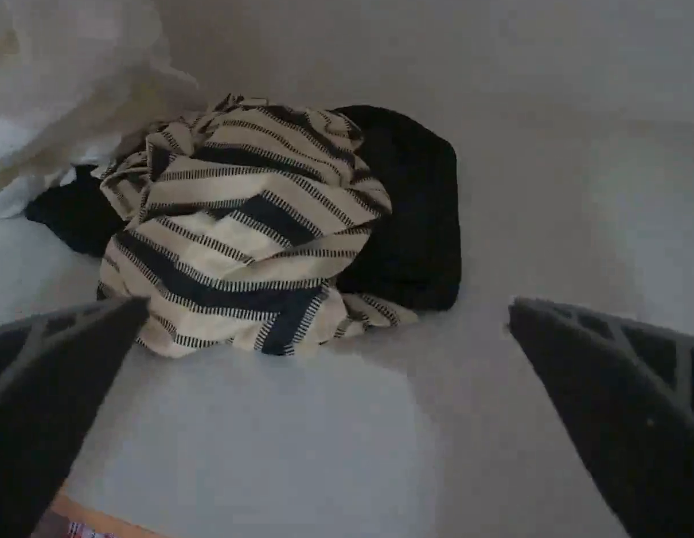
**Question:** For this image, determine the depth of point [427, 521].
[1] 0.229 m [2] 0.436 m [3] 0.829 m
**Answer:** [1]

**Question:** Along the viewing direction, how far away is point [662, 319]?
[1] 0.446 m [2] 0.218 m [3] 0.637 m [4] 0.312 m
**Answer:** [4]

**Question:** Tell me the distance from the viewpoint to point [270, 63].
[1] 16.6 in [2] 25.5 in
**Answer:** [2]

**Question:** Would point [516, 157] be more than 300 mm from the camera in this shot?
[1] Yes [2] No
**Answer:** [1]

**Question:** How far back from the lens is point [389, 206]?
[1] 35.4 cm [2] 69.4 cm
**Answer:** [1]

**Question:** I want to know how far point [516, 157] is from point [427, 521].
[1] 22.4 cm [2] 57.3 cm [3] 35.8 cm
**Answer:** [3]

